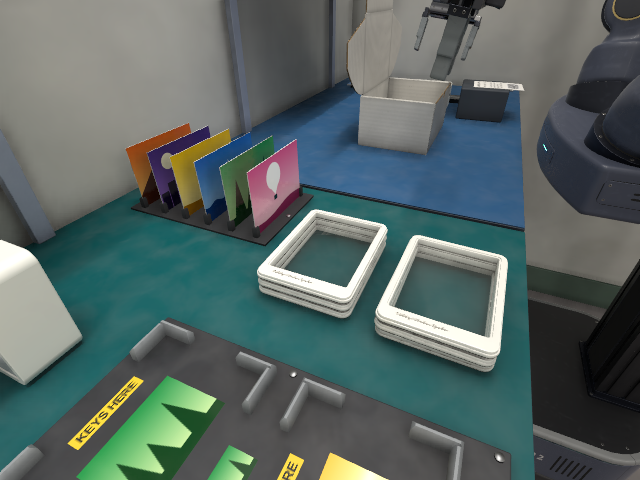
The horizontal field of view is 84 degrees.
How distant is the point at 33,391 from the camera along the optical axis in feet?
0.973

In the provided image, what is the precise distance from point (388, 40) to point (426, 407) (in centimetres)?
77.4

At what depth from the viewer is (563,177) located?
0.575 meters

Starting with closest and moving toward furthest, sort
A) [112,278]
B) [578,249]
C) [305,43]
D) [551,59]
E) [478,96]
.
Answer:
[112,278]
[478,96]
[305,43]
[551,59]
[578,249]

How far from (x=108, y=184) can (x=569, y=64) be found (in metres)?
1.317

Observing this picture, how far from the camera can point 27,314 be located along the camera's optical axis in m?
0.283

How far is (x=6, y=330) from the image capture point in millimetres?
272

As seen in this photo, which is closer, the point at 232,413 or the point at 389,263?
the point at 232,413

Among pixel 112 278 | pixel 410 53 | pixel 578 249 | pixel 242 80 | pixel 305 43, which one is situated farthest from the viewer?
pixel 578 249

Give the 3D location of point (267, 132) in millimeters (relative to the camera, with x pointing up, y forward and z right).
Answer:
(254, 838, -124)

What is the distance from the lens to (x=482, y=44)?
116.5 cm

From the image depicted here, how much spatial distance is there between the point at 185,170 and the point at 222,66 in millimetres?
354

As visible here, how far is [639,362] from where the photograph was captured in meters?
0.783

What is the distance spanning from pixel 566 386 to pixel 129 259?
103.2 cm

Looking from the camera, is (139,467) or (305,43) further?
(305,43)

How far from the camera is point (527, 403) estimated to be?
0.286 m

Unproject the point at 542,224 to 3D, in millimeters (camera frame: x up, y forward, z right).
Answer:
(61, 1390, 872)

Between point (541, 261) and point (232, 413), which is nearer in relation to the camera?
point (232, 413)

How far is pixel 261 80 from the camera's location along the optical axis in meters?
0.867

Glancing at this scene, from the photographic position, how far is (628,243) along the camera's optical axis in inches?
51.16

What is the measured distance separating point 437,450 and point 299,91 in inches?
39.61

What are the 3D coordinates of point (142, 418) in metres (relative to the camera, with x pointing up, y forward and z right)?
(-0.136, 0.271, -0.136)

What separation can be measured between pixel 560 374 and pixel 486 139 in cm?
64.3
